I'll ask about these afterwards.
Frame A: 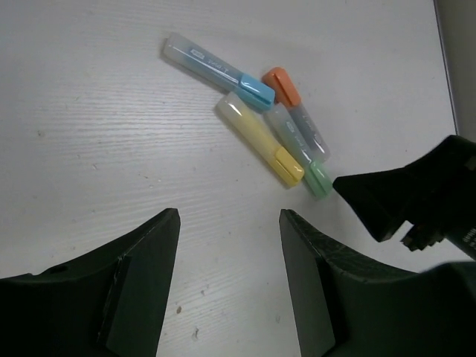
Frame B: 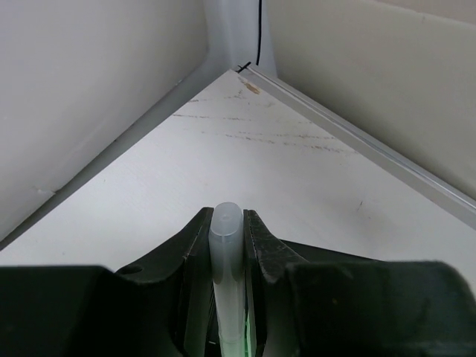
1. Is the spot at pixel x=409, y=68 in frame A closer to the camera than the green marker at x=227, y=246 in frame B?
no
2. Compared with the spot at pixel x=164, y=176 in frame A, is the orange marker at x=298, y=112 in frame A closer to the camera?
no
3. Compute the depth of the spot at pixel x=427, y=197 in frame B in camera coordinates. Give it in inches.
roughly 14.7 inches
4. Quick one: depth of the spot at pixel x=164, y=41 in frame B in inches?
roughly 18.1 inches
